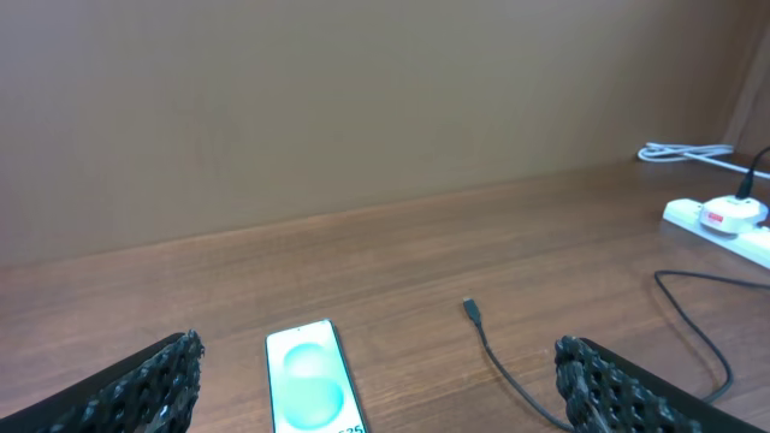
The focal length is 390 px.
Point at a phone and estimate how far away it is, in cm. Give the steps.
Location: (314, 401)
Endpoints: (270, 395), (349, 374)
Size in the image = sqrt((349 - 270)**2 + (395 - 374)**2) = 82 px
Physical size ~ 7.0 cm
Depth = focal length * physical size / size in the image = 390 * 7.0 / 82 = 33.3 cm
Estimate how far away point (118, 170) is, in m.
0.533
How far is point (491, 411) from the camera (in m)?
0.320
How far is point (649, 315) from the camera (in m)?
0.412
